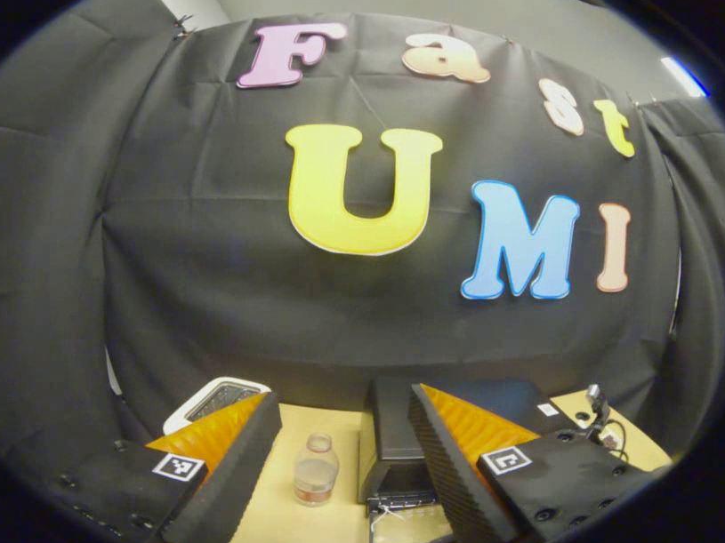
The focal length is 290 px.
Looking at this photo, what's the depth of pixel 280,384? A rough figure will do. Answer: Approximately 0.63 metres
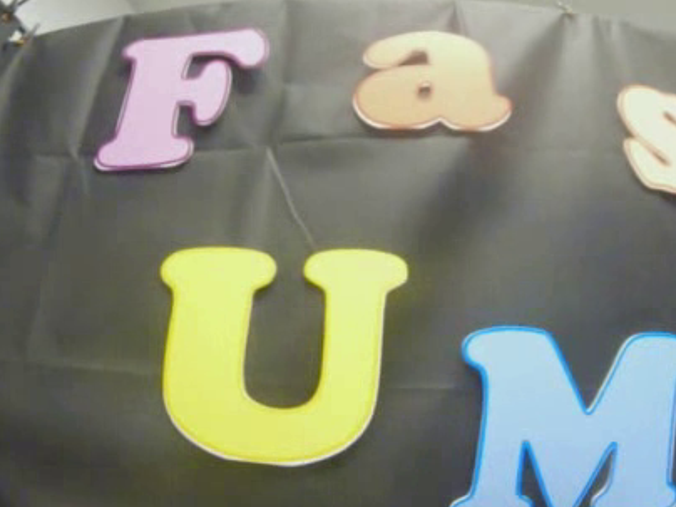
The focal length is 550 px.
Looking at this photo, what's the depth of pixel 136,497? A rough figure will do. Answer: Approximately 0.64 metres
